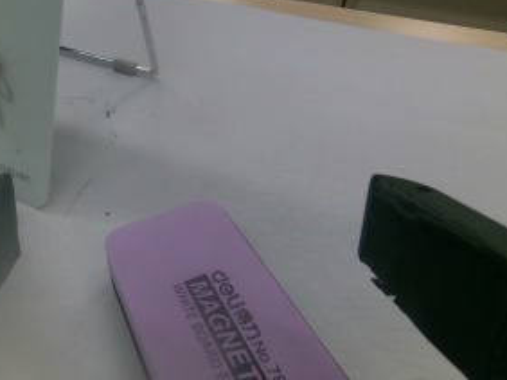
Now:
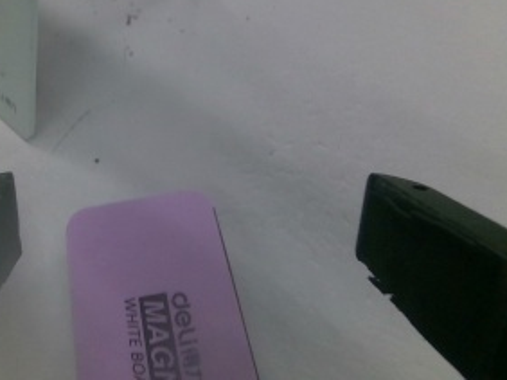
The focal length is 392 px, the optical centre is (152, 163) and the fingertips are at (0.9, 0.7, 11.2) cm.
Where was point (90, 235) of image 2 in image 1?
[128, 243]
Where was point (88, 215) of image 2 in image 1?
[122, 231]
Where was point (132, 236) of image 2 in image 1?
[164, 239]
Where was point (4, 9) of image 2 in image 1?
[26, 92]
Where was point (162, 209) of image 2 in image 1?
[183, 216]
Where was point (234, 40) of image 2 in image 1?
[196, 115]
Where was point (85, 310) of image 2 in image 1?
[139, 302]
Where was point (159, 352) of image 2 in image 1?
[215, 319]
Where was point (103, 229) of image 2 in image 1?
[138, 239]
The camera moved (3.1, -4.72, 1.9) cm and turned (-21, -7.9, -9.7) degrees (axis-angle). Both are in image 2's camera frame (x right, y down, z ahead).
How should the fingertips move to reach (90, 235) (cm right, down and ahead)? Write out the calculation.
Same point in image 1: (128, 243)
Lens distortion: small
Without the rotation = (128, 243) rotated by (21, 7.9, 9.7) degrees = (182, 98)
Parallax in y = 98 - 235 = -137 px
Pixels from centre = 98 - 163 = -65 px
Depth = (focal length × move down - pixels from centre × move ahead) / parallax = (392 × (-4.72) - (-65) × 1.9) / (-137) = (-1850.24 - (-123.5)) / (-137) = -1726.74 / (-137) = 12.6 cm
Right of the camera = (x - centre x) × depth / focal length = (90 - 152) × 12.6 / 392 = -2.0 cm
Down from the camera = (y - centre y) × depth / focal length = (235 - 163) × 12.6 / 392 = 2.3 cm
Offset = (right, down, depth) - fingertips = (-2.0, 2.3, 12.6) - (0.9, 0.7, 11.2) = (-2.9, 1.6, 1.4) cm
Between the fingers? no
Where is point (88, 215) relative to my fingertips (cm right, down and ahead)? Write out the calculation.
Same point in image 1: (122, 231)
Lens distortion: small
Without the rotation = (122, 231) rotated by (21, 7.9, 9.7) degrees = (178, 85)
Parallax in y = 85 - 215 = -130 px
Pixels from centre = 85 - 163 = -78 px
Depth = (focal length × move down - pixels from centre × move ahead) / parallax = (392 × (-4.72) - (-78) × 1.9) / (-130) = (-1850.24 - (-148.2)) / (-130) = -1702.04 / (-130) = 13.1 cm
Right of the camera = (x - centre x) × depth / focal length = (88 - 152) × 13.1 / 392 = -2.1 cm
Down from the camera = (y - centre y) × depth / focal length = (215 - 163) × 13.1 / 392 = 1.7 cm
Offset = (right, down, depth) - fingertips = (-2.1, 1.7, 13.1) - (0.9, 0.7, 11.2) = (-3.0, 1.0, 1.9) cm
Between the fingers? maybe
